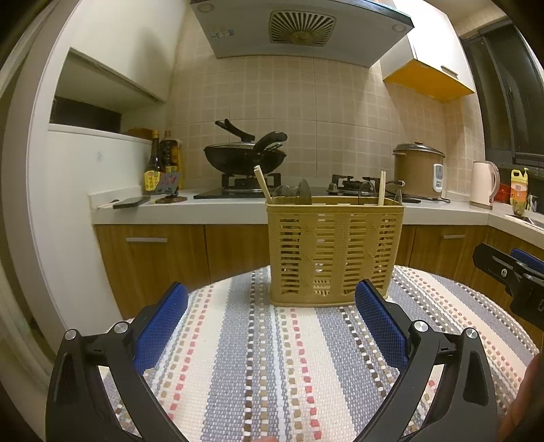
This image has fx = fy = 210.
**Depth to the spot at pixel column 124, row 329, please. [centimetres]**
Around 6 centimetres.

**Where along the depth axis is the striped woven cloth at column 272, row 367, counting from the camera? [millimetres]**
Somewhere near 177 millimetres.

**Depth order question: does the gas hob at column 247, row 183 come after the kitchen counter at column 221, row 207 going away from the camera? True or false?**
true

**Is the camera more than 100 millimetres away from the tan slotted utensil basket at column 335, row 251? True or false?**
true

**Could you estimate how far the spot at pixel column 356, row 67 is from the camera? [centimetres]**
Roughly 87 centimetres.

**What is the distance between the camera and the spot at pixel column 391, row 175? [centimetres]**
Approximately 103 centimetres.

